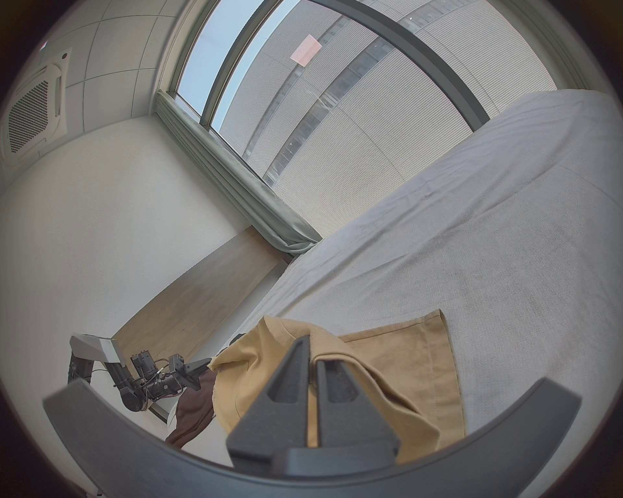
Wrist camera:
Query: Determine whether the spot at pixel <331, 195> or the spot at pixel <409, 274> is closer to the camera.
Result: The spot at pixel <409, 274>.
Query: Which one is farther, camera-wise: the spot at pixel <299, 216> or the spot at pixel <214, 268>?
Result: The spot at pixel <299, 216>.
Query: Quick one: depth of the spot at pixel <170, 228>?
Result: 100.1 cm.
